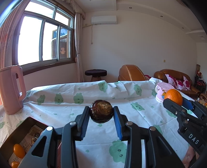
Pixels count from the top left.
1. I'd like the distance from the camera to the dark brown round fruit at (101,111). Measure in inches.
4.1 in.
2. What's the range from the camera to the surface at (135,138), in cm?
5.5 cm.
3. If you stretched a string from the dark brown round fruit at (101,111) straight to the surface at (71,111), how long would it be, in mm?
195 mm.
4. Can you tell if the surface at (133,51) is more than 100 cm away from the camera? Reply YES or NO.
YES.
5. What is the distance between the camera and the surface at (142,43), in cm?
192.5 cm.
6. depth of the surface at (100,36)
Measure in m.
2.071 m.
